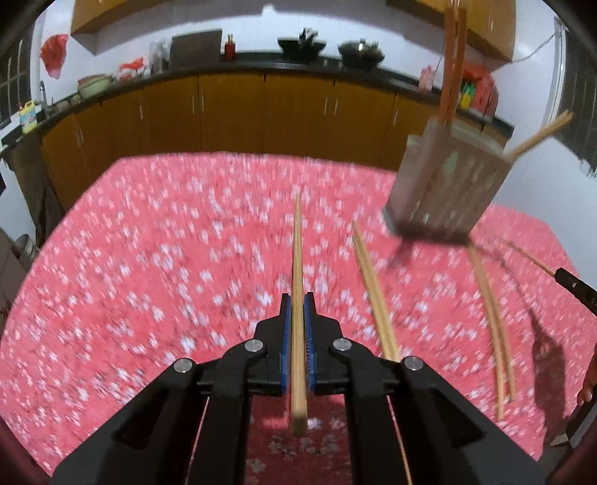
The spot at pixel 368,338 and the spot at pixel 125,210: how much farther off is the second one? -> About 72 mm.
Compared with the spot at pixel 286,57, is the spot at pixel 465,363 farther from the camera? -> No.
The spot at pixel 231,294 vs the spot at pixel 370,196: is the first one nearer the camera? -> Yes.
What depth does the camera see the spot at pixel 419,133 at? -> Roughly 1242 mm.
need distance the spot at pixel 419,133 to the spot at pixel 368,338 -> Around 1528 mm, point to point.
